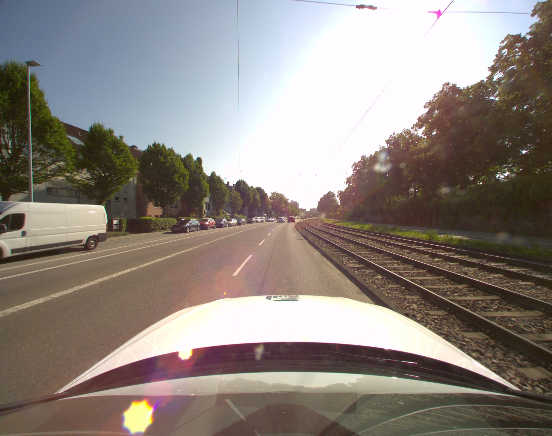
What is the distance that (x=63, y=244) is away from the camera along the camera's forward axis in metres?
9.94

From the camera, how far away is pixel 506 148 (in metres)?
16.9

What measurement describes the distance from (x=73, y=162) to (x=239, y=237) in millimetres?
12496

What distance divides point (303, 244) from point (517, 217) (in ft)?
41.8

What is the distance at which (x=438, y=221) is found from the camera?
1923 cm

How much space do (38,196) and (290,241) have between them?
21722 millimetres

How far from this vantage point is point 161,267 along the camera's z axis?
6391mm

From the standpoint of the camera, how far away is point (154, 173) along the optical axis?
79.5ft

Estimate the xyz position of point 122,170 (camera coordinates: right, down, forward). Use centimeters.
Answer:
(-1289, -372, 1690)

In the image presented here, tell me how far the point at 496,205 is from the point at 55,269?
72.2ft

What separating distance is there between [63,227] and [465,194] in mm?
25324

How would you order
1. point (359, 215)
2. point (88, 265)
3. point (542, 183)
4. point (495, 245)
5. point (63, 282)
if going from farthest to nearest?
point (359, 215)
point (542, 183)
point (495, 245)
point (88, 265)
point (63, 282)

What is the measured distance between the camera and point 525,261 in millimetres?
6210

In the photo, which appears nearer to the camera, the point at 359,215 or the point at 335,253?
the point at 335,253

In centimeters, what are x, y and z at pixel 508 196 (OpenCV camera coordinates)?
(1354, -118, 1223)

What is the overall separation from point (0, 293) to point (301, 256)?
7.61 m

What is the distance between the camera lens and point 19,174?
1172 cm

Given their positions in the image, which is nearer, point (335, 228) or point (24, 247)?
point (24, 247)

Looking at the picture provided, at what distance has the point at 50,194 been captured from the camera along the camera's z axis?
20.2 metres

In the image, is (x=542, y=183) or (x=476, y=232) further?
(x=476, y=232)

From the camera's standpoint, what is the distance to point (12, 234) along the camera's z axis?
26.4 feet

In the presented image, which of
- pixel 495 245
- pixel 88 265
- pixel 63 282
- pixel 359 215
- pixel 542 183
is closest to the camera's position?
pixel 63 282

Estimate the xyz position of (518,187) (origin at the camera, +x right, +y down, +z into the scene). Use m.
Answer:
(13.43, -1.62, 11.64)
